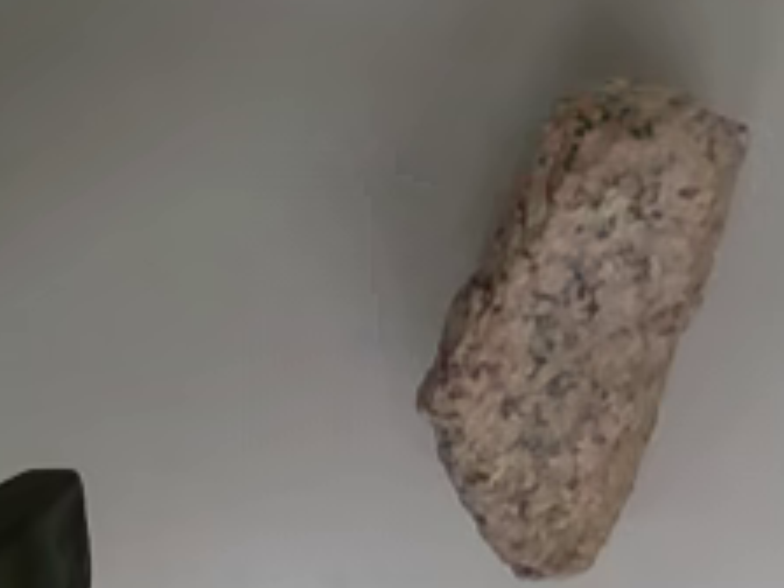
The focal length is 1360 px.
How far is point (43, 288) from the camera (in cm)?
19.7
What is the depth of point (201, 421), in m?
0.199
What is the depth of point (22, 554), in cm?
9.2
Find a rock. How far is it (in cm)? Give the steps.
Location: (544, 393)
Opposite edges: (491, 539), (654, 88)
Span in pixels = √((654 − 491)² + (539 − 88)²) = 480 px
True span ≈ 6.0 cm
Depth = focal length × true span / span in pixels = 1360 × 6.0 / 480 = 17.0 cm
